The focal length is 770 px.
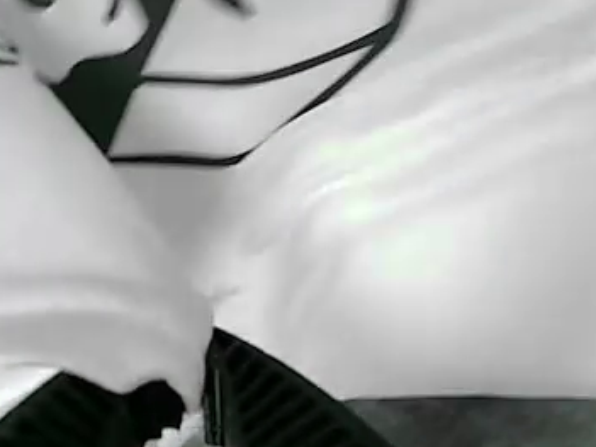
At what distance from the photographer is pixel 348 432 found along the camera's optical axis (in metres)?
0.103

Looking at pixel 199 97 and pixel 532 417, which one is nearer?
pixel 199 97

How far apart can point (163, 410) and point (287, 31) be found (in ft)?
0.319

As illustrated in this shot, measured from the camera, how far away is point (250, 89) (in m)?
0.182

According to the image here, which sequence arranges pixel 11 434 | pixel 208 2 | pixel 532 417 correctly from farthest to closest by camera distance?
pixel 532 417 → pixel 208 2 → pixel 11 434

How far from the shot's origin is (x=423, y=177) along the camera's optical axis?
0.189 m

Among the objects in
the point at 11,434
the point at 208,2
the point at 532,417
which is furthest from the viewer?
the point at 532,417

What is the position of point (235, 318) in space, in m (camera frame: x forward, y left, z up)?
(0.196, 0.016, -0.024)

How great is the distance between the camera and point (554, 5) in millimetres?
182

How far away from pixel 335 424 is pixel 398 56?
10.3 cm

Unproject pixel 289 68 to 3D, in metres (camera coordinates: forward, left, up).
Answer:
(0.182, 0.002, 0.036)

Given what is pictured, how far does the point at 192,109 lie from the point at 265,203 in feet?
0.096

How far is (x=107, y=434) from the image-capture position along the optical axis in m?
0.101

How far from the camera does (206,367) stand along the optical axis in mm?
125

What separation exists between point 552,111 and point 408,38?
0.038 metres

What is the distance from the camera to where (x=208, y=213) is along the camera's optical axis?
0.621 feet

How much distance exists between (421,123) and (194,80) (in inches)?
2.15

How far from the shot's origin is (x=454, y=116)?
18.5 centimetres

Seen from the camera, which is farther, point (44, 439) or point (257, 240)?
point (257, 240)

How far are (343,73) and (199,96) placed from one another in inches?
1.35

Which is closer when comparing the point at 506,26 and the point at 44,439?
the point at 44,439

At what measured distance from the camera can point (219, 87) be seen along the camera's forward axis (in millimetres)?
182

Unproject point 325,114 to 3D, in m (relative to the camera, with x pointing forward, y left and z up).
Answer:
(0.184, -0.006, 0.026)
